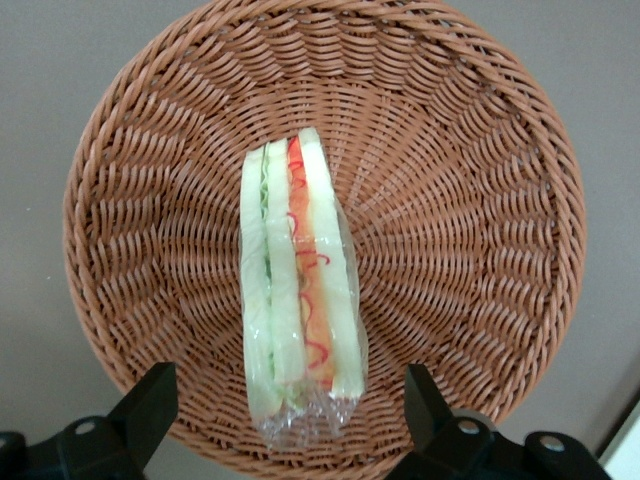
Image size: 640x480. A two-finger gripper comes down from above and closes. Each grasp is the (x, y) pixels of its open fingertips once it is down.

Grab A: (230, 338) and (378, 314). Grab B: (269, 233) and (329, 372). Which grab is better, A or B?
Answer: A

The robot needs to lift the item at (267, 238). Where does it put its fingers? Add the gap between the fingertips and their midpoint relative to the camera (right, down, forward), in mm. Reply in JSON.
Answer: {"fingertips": [[224, 318], [378, 292]], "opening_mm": 72, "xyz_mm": [-10, 28, 178]}

